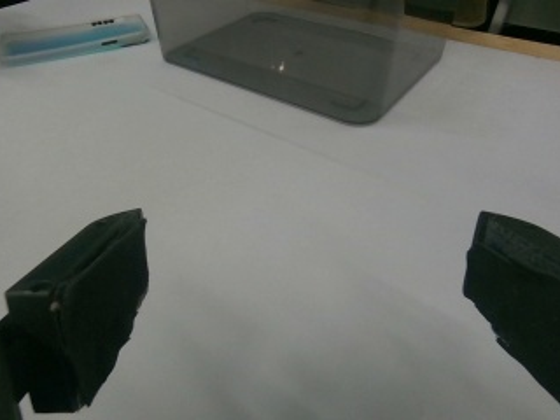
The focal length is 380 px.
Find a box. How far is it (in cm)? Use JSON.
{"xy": [333, 56], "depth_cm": 24.8}
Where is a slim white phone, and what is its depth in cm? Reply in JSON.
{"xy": [32, 48], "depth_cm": 38.4}
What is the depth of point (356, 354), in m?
0.156
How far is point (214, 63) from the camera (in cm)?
32.0
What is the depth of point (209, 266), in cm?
19.0
